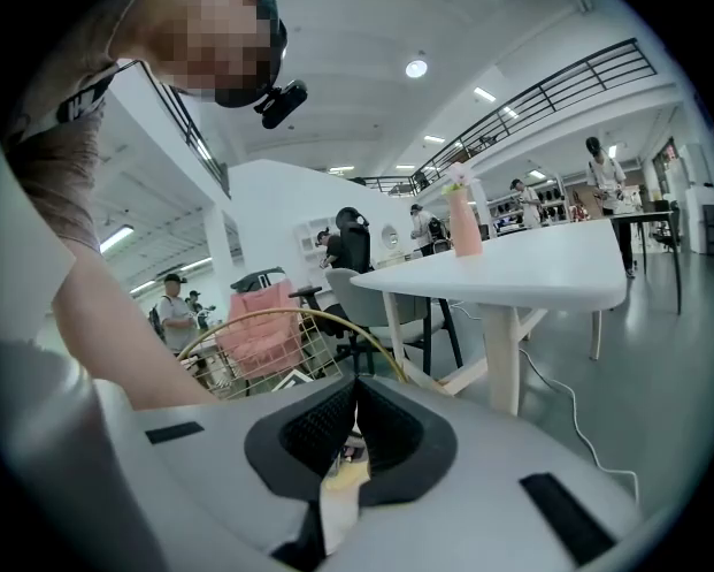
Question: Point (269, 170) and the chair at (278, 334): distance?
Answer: 3.41 meters

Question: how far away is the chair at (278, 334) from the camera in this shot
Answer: 1.30 meters

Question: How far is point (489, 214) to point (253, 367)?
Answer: 5.54 meters

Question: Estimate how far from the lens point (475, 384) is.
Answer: 0.37 meters

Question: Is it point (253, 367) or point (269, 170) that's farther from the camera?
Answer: point (269, 170)

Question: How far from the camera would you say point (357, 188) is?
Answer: 3.56 meters

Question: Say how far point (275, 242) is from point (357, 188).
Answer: 2.12 meters

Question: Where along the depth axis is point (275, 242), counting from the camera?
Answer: 3.05 meters

